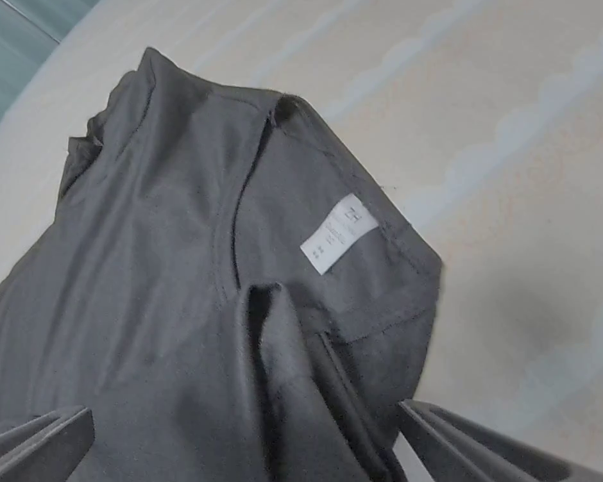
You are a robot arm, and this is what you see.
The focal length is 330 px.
From where this photo was taken, how far away is the spot at pixel (49, 324)? Answer in a sentence. -> The spot at pixel (49, 324) lies at roughly 20.0 cm from the camera.
Tell me by how much the spot at pixel (377, 177) is farther from the camera than the spot at pixel (395, 403). Answer in a sentence. -> The distance from the camera to the spot at pixel (377, 177) minus the distance to the spot at pixel (395, 403) comes out to 4.1 cm.
Which sits in front relative to the camera, the spot at pixel (408, 47) or the spot at pixel (84, 128)? Answer in a sentence. -> Of the spot at pixel (408, 47) and the spot at pixel (84, 128), the shallower in depth is the spot at pixel (408, 47).
Can you tell how far the spot at pixel (105, 225) is from the camera? Answer in a sentence. -> The spot at pixel (105, 225) has a depth from the camera of 20.8 cm.
